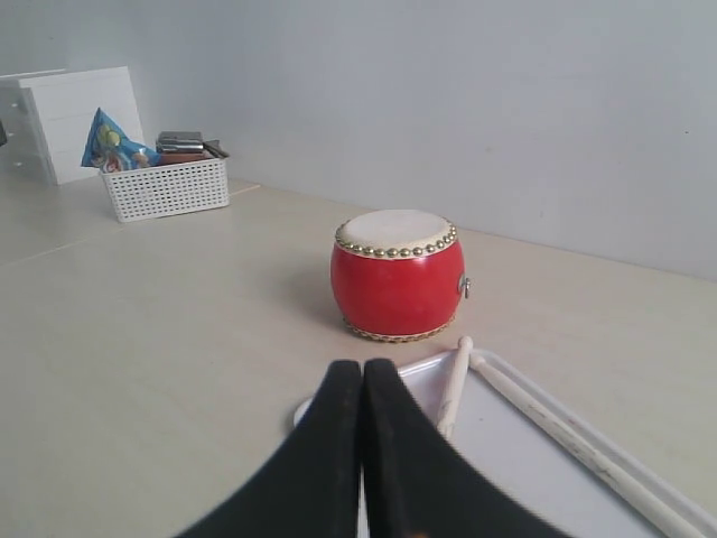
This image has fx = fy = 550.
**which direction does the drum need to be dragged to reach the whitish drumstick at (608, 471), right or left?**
right

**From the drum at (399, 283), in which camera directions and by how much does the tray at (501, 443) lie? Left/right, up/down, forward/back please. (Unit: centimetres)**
right: 6.7, down: 11.2, back: 10.5

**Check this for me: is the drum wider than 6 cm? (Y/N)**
Y

